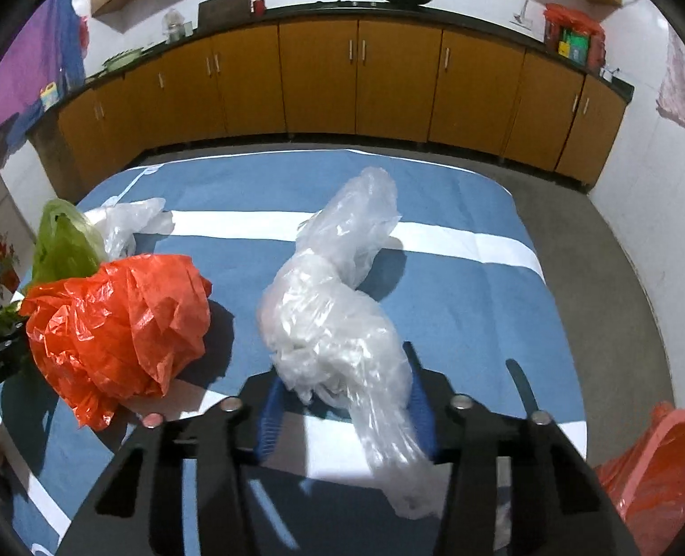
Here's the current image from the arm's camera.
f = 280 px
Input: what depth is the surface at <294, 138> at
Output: 139.1 cm
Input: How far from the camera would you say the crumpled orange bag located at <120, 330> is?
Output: 7.9 cm
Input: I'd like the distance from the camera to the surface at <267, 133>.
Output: 138.6 cm
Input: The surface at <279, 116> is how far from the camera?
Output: 124.9 cm
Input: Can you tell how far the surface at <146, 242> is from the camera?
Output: 18.3 cm
